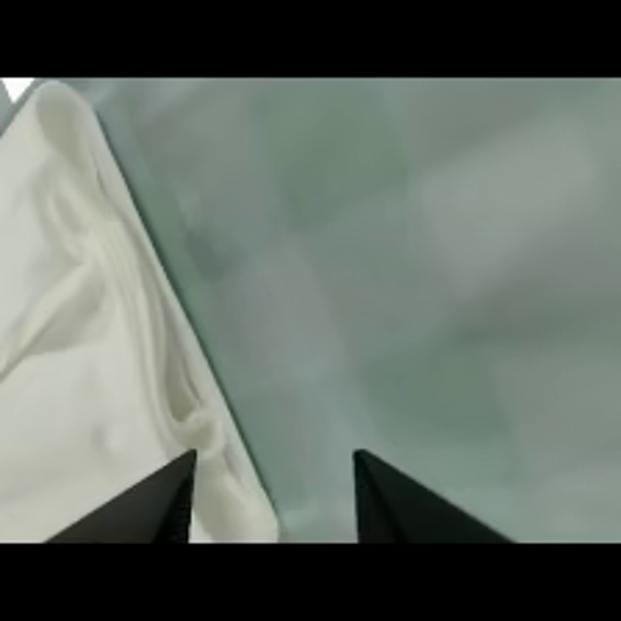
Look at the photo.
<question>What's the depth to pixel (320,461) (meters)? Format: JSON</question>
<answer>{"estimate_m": 0.226}</answer>
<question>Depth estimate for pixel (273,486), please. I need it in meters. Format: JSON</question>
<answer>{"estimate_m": 0.246}</answer>
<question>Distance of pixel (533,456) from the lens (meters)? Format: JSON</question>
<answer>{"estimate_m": 0.174}</answer>
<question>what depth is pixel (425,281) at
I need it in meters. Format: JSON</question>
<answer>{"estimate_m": 0.178}</answer>
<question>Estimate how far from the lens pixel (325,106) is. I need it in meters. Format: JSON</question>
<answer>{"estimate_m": 0.180}</answer>
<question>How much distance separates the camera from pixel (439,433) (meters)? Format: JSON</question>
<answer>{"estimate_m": 0.191}</answer>
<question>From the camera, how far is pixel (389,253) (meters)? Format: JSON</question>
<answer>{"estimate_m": 0.183}</answer>
